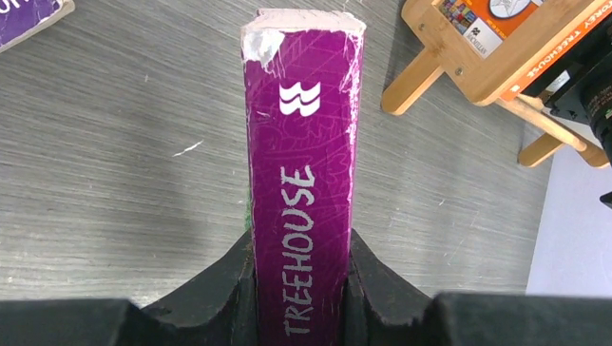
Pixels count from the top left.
Operator: what is distance of point (271,70) to the camera
(Unit: metres) Just the number.
Robot: 0.078
Operator: Tell me the distance from the viewpoint to point (246,320). (Unit: metres) Just the number.
Robot: 0.088
Operator: Find which of point (373,283) and point (188,201) lies farther from the camera.
Robot: point (188,201)
